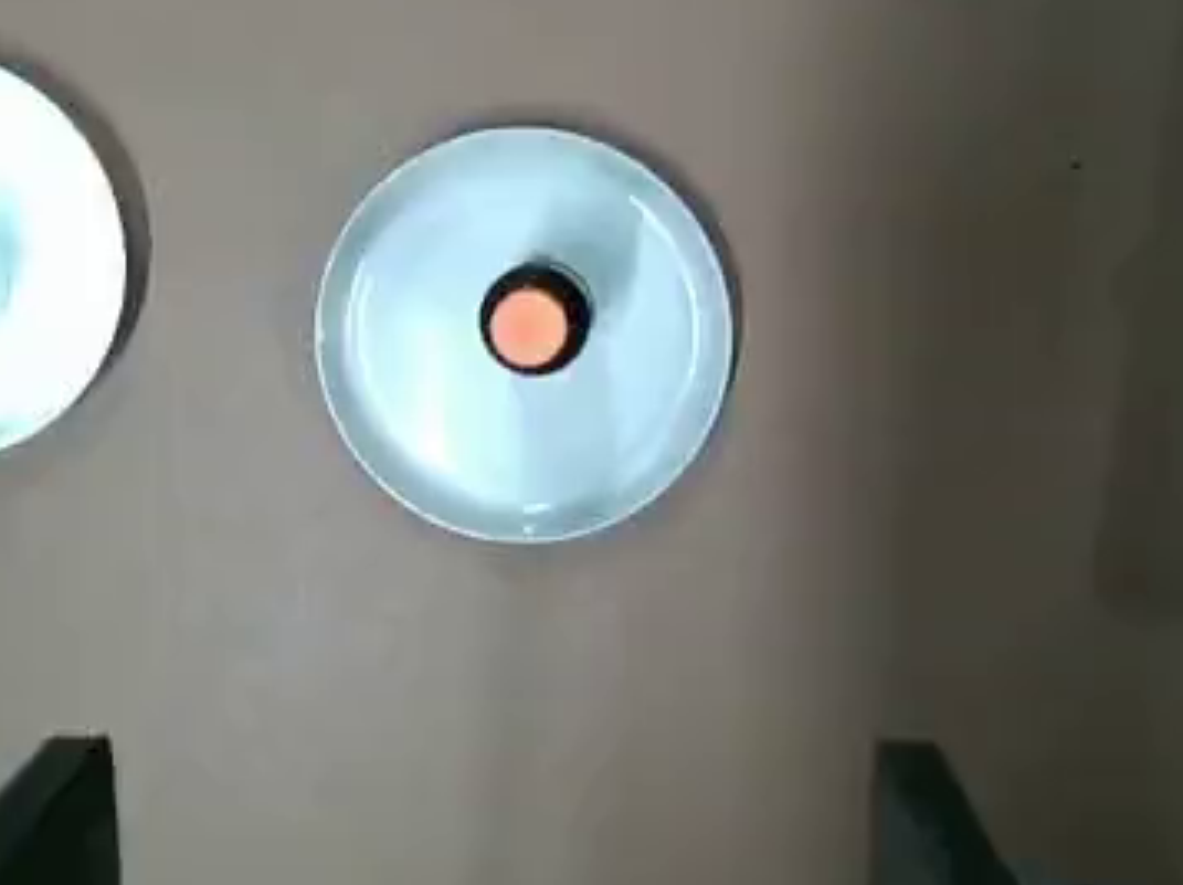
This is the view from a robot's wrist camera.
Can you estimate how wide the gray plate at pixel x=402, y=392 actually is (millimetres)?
189 millimetres
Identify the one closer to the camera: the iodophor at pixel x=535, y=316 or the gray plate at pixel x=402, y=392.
the iodophor
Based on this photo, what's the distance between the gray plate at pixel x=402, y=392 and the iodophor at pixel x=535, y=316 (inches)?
5 inches
